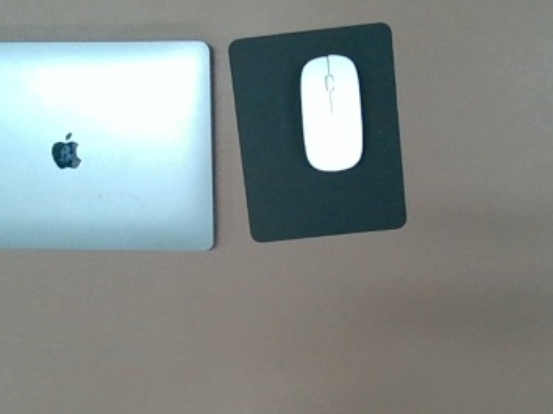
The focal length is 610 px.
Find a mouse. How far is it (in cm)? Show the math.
Location: (330, 77)
Endpoints: (328, 55), (334, 170)
Size in pixels = sqrt((334 - 328)^2 + (170 - 55)^2) = 115 px
Actual size: about 11.4 cm
Distance = focal length * actual size / size in pixels = 610 * 11.4 / 115 = 60.5 cm
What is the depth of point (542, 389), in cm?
66.6
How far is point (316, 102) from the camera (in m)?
0.598
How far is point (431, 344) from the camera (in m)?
0.660
